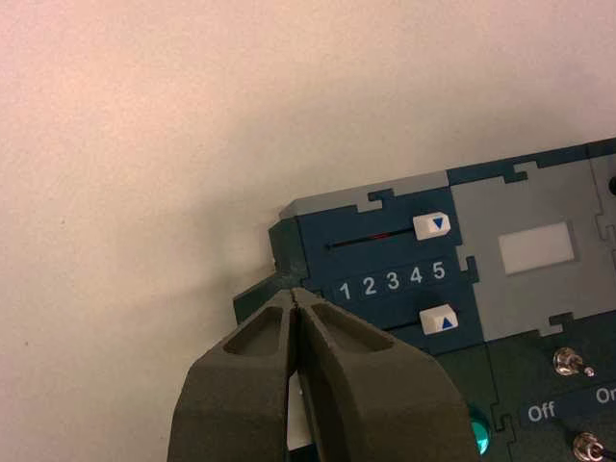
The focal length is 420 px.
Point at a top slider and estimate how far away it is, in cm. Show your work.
Location: (434, 225)
Edges: (414, 229), (449, 222)
Size in pixels = √((449 − 414)² + (229 − 222)²) = 36 px
True size ≈ 2.0 cm
Distance = focal length × true size / size in pixels = 420 × 2.0 / 36 = 23.3 cm
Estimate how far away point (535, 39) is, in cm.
37.0
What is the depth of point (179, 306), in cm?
32.5
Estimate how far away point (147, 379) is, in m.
0.318
